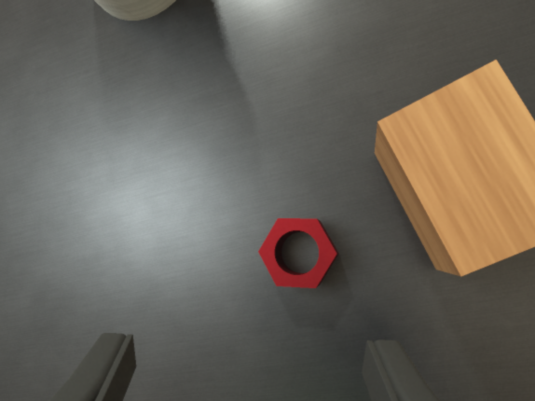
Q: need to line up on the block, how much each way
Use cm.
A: right: 8 cm and up: 5 cm
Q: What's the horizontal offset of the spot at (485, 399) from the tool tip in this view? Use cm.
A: right: 10 cm
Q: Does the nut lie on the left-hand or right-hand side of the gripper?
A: right
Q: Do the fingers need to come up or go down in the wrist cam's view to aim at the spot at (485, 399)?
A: down
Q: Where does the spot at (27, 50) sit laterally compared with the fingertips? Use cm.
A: left: 15 cm
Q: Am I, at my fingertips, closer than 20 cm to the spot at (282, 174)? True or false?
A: true
